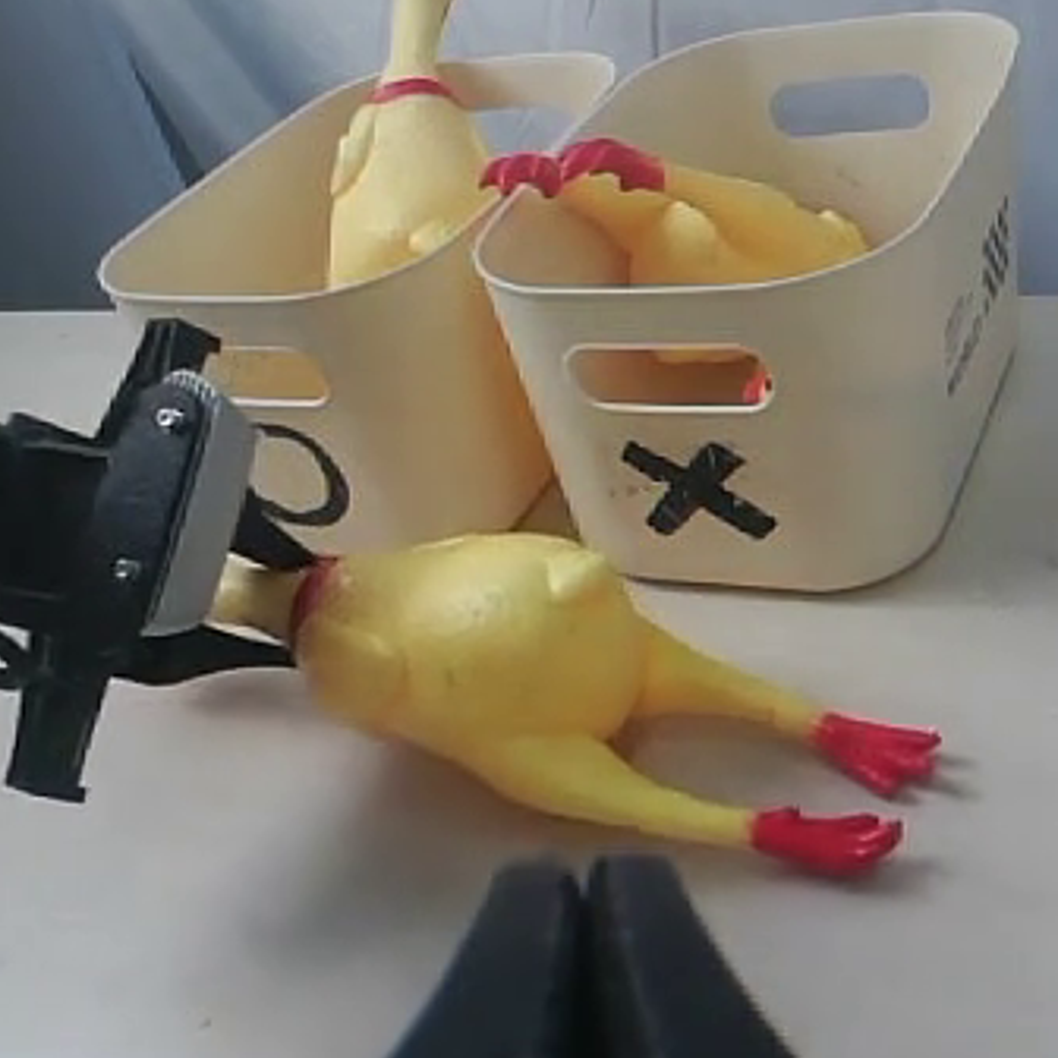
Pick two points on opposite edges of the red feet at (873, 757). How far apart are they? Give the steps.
True size: about 3.8 cm
Endpoints: (817, 747), (932, 768)
Size in pixels = sqrt((932 - 817)^2 + (768 - 747)^2) = 117 px
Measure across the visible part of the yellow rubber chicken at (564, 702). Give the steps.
True size: about 8.2 cm
Endpoints: (519, 801), (621, 581)
Size in pixels = sqrt((621 - 519)^2 + (801 - 581)^2) = 242 px
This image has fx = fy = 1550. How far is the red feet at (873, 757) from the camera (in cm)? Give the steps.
Depth = focal length * true size / size in pixels = 1550 * 3.8 / 117 = 50.3 cm
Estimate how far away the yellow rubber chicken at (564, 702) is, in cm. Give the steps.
Depth = focal length * true size / size in pixels = 1550 * 8.2 / 242 = 52.5 cm
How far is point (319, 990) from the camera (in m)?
0.506
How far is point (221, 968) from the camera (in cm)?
52.4
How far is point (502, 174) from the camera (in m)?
0.601
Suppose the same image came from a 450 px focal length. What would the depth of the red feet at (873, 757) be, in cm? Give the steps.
Depth = focal length * true size / size in pixels = 450 * 3.8 / 117 = 14.6 cm
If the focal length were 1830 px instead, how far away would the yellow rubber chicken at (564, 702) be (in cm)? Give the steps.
Depth = focal length * true size / size in pixels = 1830 * 8.2 / 242 = 62.0 cm
